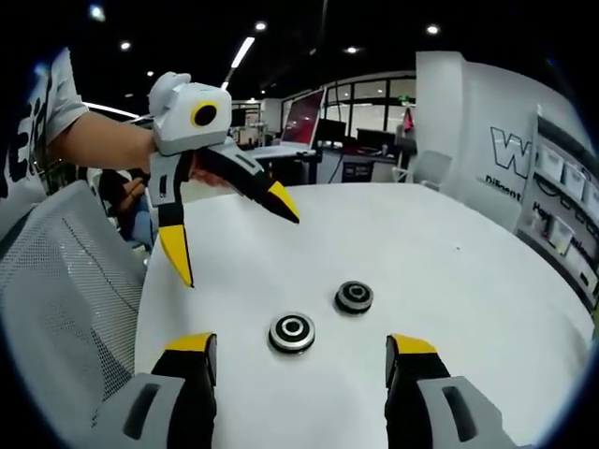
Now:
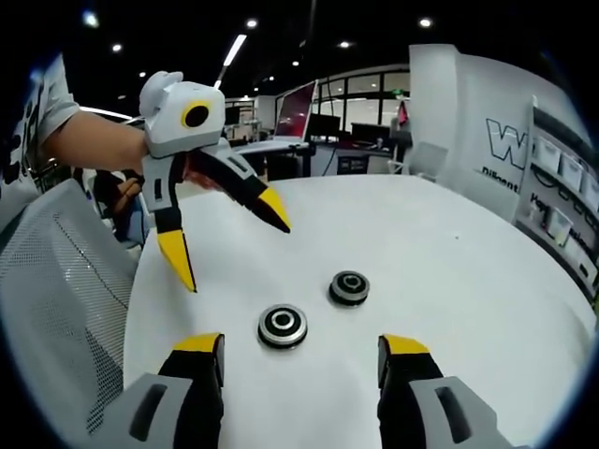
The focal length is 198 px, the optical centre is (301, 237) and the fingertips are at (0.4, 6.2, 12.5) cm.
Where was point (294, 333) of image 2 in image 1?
[302, 339]
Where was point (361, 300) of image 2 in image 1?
[365, 309]
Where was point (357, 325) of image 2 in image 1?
[361, 332]
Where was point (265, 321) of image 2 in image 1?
[276, 327]
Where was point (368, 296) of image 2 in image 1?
[371, 305]
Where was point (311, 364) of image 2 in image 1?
[316, 368]
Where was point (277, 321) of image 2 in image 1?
[287, 328]
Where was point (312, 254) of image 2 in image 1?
[317, 262]
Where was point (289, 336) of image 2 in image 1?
[298, 342]
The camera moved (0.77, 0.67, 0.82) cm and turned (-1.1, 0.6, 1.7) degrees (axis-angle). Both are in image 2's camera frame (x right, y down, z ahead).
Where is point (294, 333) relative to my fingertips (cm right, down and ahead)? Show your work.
Match in image 1: (302, 339)
Lens distortion: small
With the camera's turn undone = (302, 339) rotated by (1.1, -0.6, -1.7) degrees = (303, 334)
Parallax in x = 303 − 294 = 9 px, too small to triangulate
Depth by eye ≈ 15.1 cm
Right of the camera ≈ -0.6 cm
Down from the camera ≈ 7.9 cm
From the fingertips = (right, down, depth) − fingertips = (-0.6, 7.9, 15.1) − (0.4, 6.2, 12.5) = (-1.0, 1.7, 2.6) cm
Would the fingertips close on that exact spot? no
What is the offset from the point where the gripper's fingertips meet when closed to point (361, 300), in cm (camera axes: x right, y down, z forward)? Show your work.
Match in image 1: (365, 309)
Lens distortion: small
With the camera's turn undone = (365, 309) rotated by (1.1, -0.6, -1.7) degrees = (364, 303)
Parallax in x = 364 − 361 = 3 px, too small to triangulate
Depth by eye ≈ 19.3 cm
Right of the camera ≈ 6.3 cm
Down from the camera ≈ 6.6 cm
From the fingertips = (right, down, depth) − fingertips = (6.3, 6.6, 19.3) − (0.4, 6.2, 12.5) = (5.9, 0.4, 6.8) cm
Would the fingertips close on that exact spot? no
